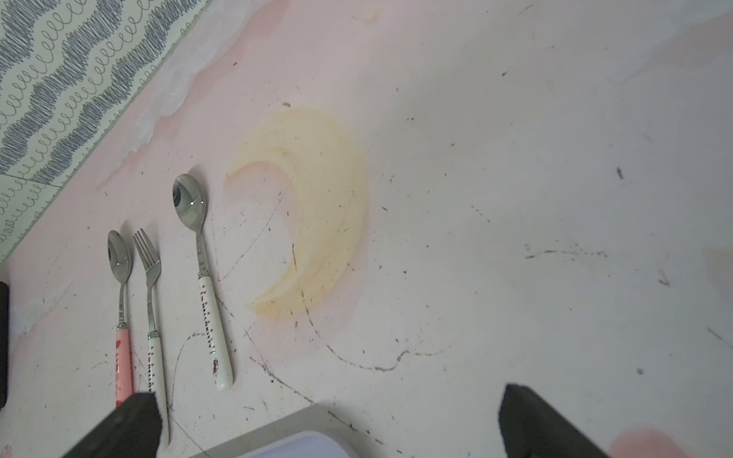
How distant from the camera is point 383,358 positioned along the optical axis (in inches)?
8.64

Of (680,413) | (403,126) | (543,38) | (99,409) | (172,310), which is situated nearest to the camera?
(680,413)

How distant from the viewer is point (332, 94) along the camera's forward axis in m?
0.272

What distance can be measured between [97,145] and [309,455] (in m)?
0.494

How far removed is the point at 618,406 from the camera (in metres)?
0.169

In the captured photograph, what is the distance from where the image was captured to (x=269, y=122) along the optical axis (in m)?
0.302

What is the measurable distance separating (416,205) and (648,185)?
0.343 ft

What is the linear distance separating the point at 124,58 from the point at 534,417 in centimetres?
53.2

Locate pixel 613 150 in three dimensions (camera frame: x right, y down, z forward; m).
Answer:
(0.112, -0.035, 0.182)

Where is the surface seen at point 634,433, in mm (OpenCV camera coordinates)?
(103, 73, 165)

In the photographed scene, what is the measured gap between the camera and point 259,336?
0.269 metres

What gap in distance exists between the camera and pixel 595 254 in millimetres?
179

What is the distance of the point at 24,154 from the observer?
0.463m

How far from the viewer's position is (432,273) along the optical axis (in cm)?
21.4

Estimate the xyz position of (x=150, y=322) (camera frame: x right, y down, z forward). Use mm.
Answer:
(-200, 79, 331)

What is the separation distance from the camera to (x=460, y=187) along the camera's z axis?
213 millimetres

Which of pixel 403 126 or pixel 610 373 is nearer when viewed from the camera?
pixel 610 373

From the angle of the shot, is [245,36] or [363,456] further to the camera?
[245,36]

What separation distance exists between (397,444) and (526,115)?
175 mm

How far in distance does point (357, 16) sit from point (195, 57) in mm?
210

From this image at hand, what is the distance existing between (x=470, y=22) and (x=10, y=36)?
1.542ft

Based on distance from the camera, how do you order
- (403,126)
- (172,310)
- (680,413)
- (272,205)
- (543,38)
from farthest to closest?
(172,310) > (272,205) > (403,126) > (543,38) > (680,413)
